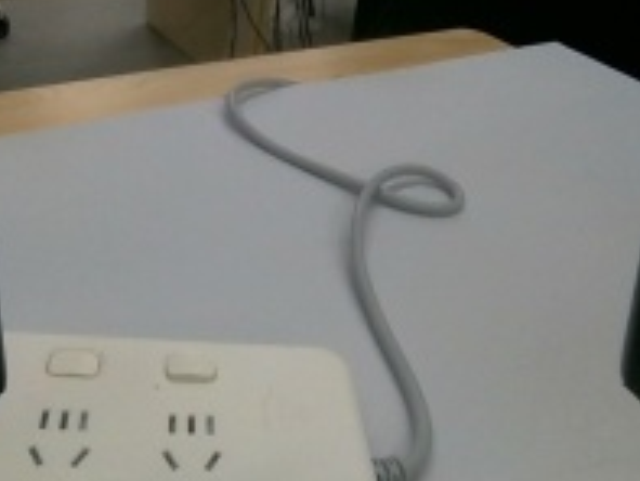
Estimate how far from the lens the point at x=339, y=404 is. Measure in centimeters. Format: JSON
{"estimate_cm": 25.6}
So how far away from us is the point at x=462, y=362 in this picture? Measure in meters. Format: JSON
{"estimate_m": 0.330}
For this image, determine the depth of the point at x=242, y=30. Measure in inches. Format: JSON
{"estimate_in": 70.3}
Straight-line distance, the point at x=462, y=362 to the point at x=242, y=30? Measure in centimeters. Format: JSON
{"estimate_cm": 159.3}
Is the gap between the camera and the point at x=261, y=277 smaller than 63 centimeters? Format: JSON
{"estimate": true}
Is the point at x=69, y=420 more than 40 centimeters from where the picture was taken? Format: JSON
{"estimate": false}
